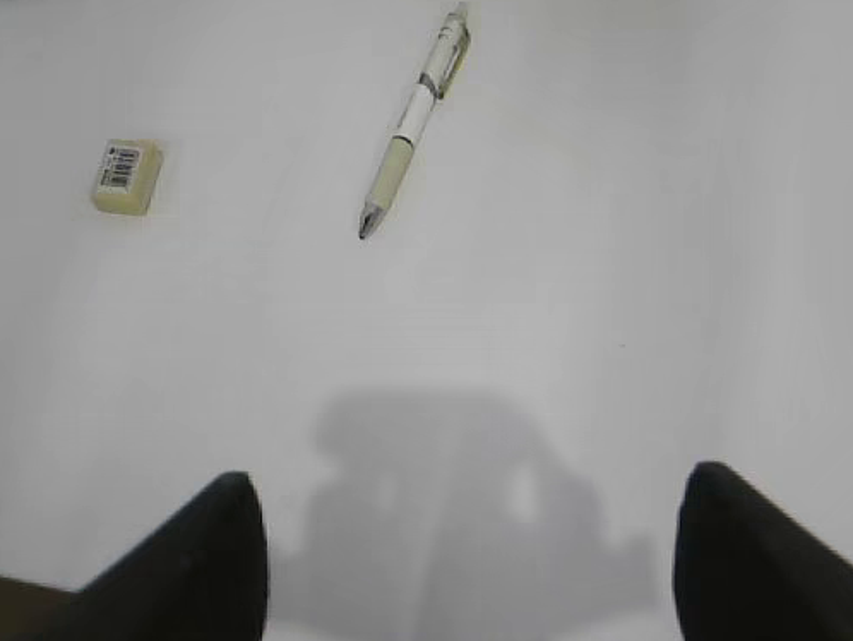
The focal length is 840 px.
Which side of the fingers is the eraser at (127, 175) on, and how far over?
Answer: 0.146 metres left
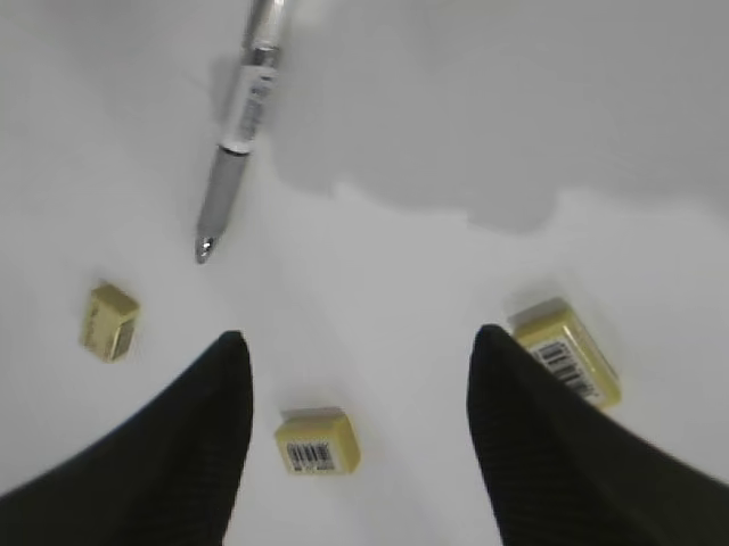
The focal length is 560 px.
Which side of the fingers is the eraser at (317, 441) on, and how far over?
Answer: 0.017 metres left
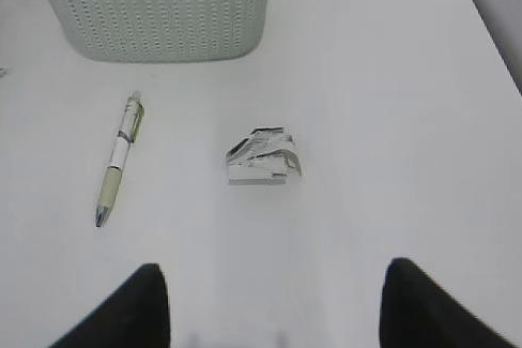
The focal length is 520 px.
Which side of the fingers is the waste paper at (263, 156) on, and how far over?
Answer: 0.007 metres left
